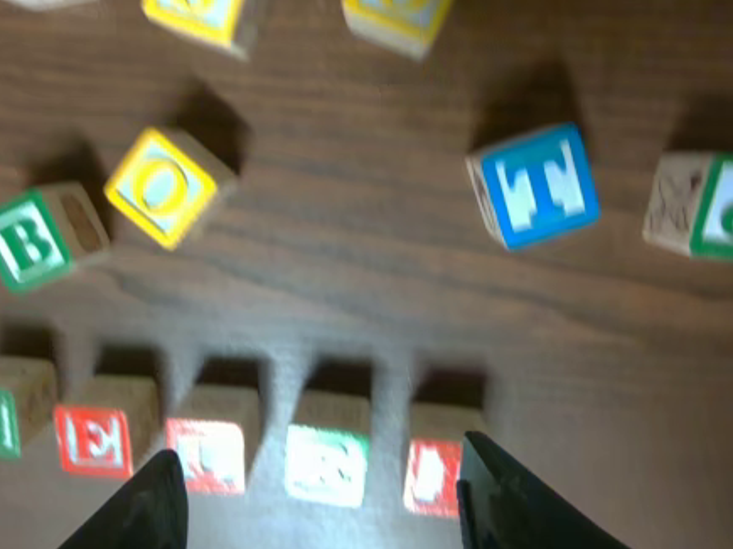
Q1. Could you tell me how far to the left or right the yellow-lettered cube at pixel <171, 181> is from the fingers? A rough figure will do. Spell it out.
A1. Left five centimetres

Q2. How far forward of the tool tip is the yellow-lettered cube at pixel <171, 181>, along the tool axis? A rough figure will do. Spell it out.
A2. Eleven centimetres

